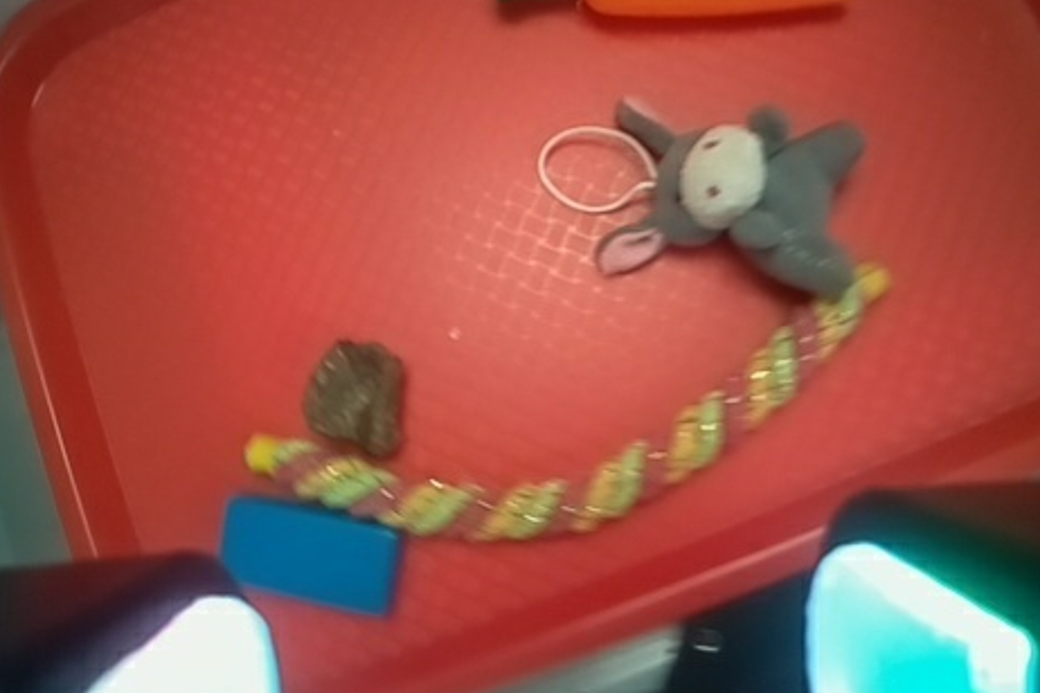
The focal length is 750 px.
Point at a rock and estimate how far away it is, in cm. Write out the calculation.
Pixel: (356, 397)
Endpoints: (305, 396), (404, 403)
Apparent size = √((404 − 305)² + (403 − 396)²) = 99 px
Physical size ≈ 3.2 cm
Distance from the camera = focal length × physical size ÷ apparent size = 750 × 3.2 ÷ 99 = 24.2 cm
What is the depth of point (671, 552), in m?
0.25
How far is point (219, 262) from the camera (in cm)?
27.5
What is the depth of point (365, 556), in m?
0.24
